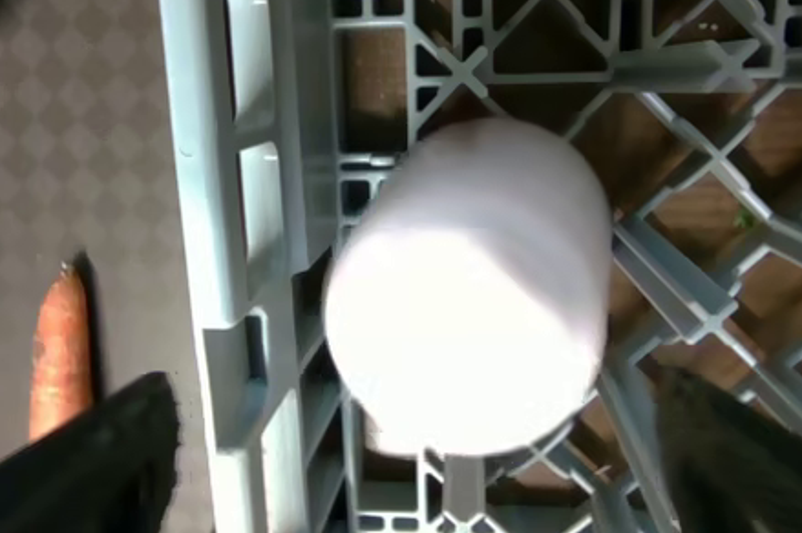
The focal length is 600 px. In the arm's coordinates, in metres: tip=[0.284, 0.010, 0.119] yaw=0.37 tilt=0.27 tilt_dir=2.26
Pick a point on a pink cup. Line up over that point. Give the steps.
Pink cup: at (475, 289)
Spot straight below the gripper: (413, 360)
Gap right in the image: about 0.012 m
Gap up in the image: about 0.016 m
Image right, in the arm's axes = (cos(yaw), sin(yaw)) = (cos(0.37), sin(0.37)) = (0.932, 0.362)
Image up, in the arm's axes = (-sin(yaw), cos(yaw)) = (-0.362, 0.932)
Move = gap right * image right + gap up * image up = 0.012 * (0.932, 0.362) + 0.016 * (-0.362, 0.932) = (0.005, 0.019) m
Goal = tip + move = (0.284, 0.010) + (0.005, 0.019) = (0.289, 0.029) m
Distance to move = sqrt(0.005^2 + 0.019^2) = 0.01965 m
Lined up to begin with (within 0.02 m)? 0.01965 < 0.02, so yes
